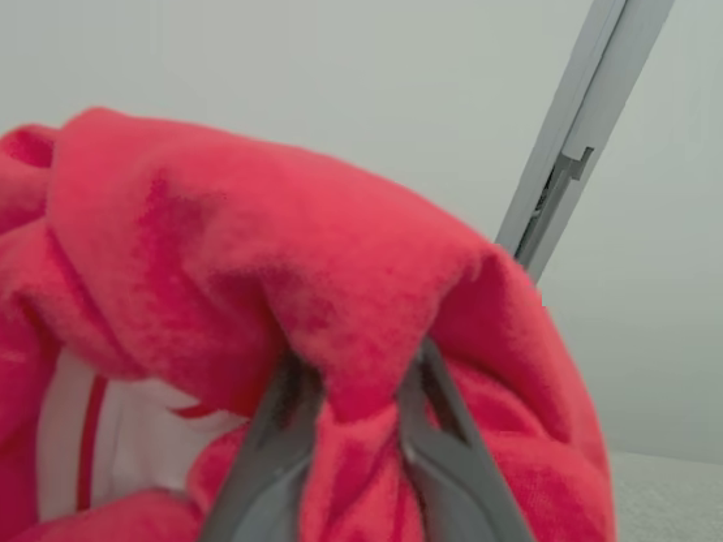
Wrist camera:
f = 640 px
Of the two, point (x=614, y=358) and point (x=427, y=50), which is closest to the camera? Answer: point (x=427, y=50)
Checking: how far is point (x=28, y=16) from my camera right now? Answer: approximately 51.7 centimetres
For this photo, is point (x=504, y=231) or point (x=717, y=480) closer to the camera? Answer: point (x=717, y=480)
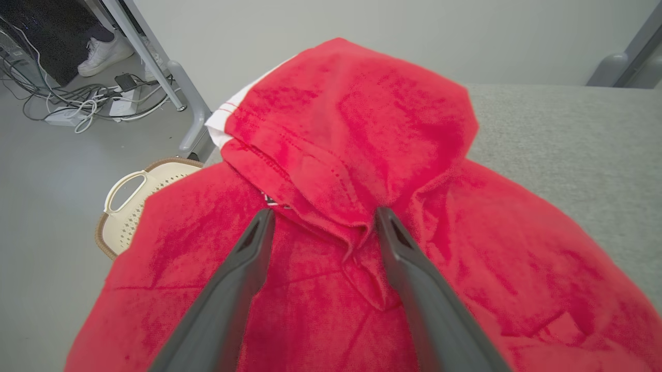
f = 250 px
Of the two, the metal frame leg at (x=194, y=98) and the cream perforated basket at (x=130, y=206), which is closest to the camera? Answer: the cream perforated basket
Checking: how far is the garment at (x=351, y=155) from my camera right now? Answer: approximately 10.7 centimetres
